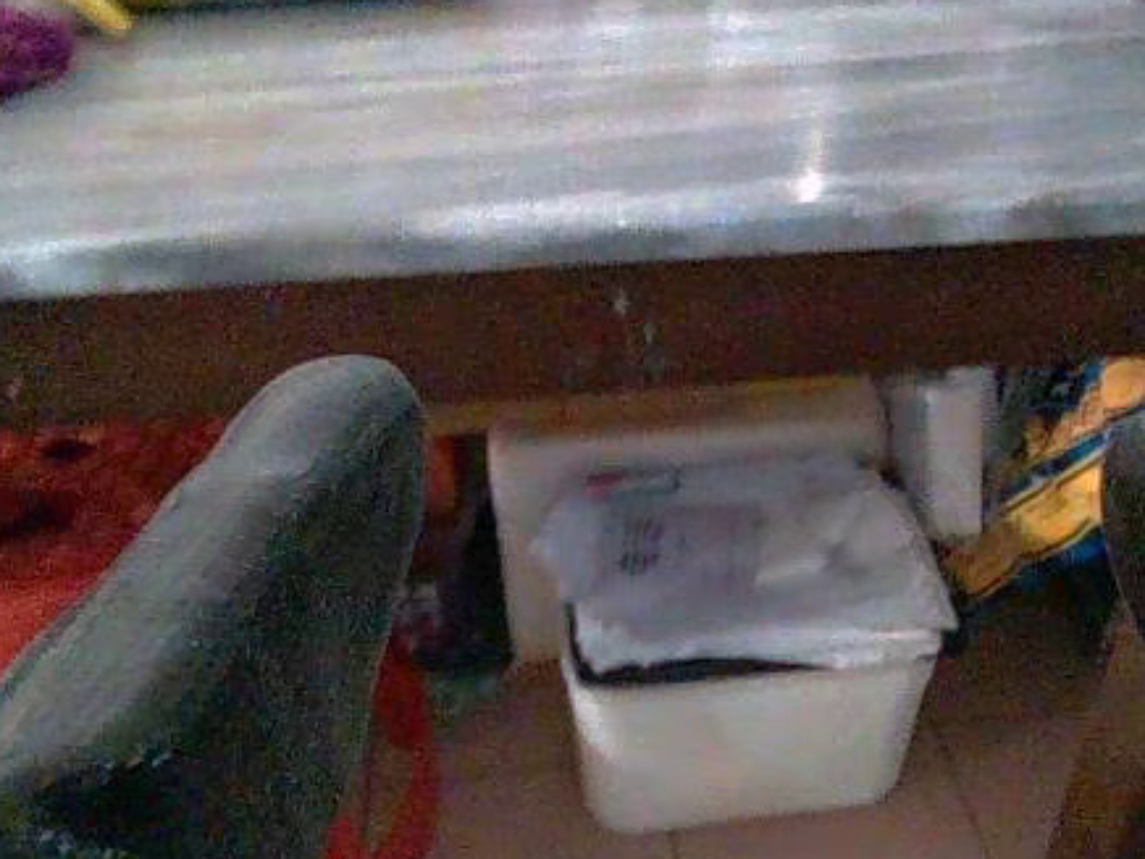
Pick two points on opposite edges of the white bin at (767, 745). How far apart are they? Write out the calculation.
Actual size ≈ 29.7 cm
Edges: (579, 741), (905, 748)
Apparent size = √((905 - 579)² + (748 - 741)²) = 326 px
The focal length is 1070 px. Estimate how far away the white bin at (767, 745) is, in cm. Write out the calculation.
Depth = focal length · actual size / apparent size = 1070 · 29.7 / 326 = 97.5 cm
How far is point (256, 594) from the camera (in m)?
0.07
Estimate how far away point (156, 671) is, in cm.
6.0
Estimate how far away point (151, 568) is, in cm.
6.8
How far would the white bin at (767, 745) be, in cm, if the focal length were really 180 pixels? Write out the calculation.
Depth = focal length · actual size / apparent size = 180 · 29.7 / 326 = 16.4 cm
